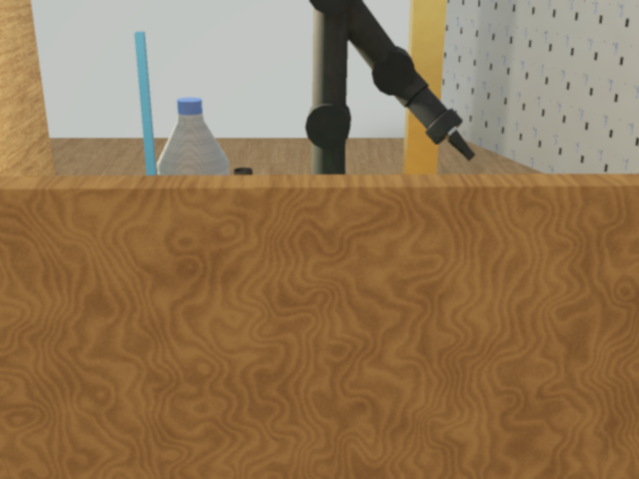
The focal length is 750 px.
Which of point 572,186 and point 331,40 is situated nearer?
point 572,186

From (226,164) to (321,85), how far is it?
50.2cm

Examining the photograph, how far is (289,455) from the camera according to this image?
384mm

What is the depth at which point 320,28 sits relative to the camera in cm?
134.7

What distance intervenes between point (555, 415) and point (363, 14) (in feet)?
3.616

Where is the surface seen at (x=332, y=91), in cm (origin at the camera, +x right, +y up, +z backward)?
(2.5, 27.5, -138.3)

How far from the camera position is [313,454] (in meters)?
0.385

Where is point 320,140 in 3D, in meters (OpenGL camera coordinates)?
(0.003, 0.187, -1.404)

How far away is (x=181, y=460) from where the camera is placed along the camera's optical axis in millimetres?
383

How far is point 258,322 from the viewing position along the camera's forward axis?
35.6 cm

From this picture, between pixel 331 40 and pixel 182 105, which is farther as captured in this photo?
pixel 331 40

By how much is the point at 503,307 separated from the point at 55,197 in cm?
21.2

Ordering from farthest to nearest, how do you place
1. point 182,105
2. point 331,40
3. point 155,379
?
point 331,40
point 182,105
point 155,379

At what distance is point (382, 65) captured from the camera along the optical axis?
1419 millimetres

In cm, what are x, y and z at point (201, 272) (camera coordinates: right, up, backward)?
(-5.4, -1.5, -34.5)

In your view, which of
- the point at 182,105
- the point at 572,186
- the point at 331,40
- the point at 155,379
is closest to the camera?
the point at 572,186

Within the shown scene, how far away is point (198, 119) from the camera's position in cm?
91.4

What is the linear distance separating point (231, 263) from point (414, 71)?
114.8cm

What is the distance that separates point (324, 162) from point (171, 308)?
1.099 meters

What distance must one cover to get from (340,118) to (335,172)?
111 mm

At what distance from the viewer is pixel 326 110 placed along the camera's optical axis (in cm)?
138.2

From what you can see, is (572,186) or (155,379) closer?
(572,186)

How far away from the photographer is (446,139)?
1471 millimetres
